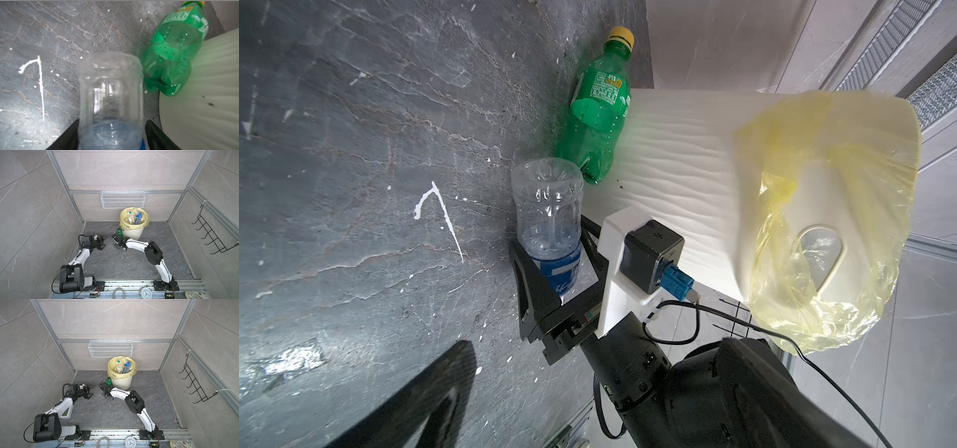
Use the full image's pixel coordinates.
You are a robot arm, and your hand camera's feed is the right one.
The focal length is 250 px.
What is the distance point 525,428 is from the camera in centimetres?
40.2

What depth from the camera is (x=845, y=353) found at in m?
0.679

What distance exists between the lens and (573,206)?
0.216m

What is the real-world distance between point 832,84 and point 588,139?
1.496 ft

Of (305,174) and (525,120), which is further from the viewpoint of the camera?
(525,120)

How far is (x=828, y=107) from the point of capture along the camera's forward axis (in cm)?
23.0

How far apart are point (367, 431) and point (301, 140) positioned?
0.403 ft

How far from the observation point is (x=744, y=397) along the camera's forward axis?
81 mm

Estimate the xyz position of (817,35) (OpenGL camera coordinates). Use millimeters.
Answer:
(321, 241, -366)

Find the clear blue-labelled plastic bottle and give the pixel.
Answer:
(547, 202)

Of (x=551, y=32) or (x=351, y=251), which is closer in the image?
(x=351, y=251)

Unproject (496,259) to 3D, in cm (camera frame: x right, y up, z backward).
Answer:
(-9.7, -4.3, -24.1)

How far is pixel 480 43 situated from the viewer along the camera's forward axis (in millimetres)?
171

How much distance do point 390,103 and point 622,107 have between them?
0.630ft

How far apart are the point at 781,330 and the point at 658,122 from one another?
0.238 m

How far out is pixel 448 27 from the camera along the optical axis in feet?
0.497

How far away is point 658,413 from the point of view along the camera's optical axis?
0.580ft

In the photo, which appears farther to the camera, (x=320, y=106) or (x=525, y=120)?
(x=525, y=120)
